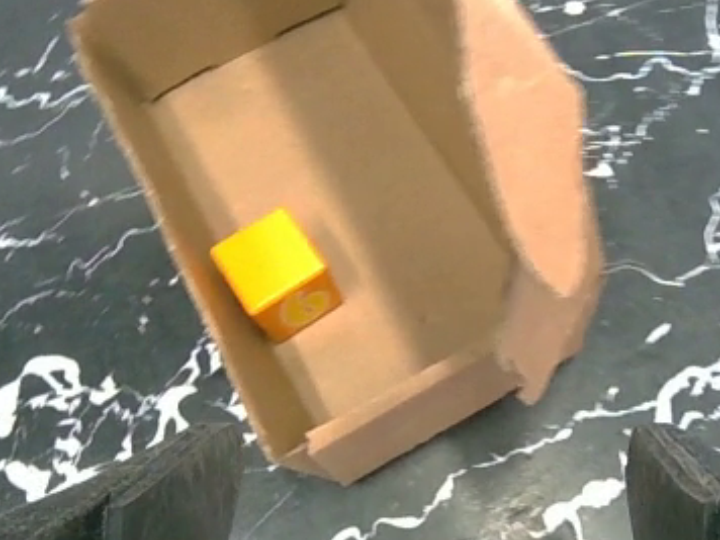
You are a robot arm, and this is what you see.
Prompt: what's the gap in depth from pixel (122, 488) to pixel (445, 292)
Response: Estimated 17.3 centimeters.

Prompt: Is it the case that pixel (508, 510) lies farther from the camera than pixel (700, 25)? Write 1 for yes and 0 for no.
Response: 0

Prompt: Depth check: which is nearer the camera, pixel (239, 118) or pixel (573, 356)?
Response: Should be pixel (573, 356).

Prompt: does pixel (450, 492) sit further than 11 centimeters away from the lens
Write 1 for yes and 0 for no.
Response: 1

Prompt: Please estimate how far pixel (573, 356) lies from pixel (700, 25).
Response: Close to 15.2 centimeters.

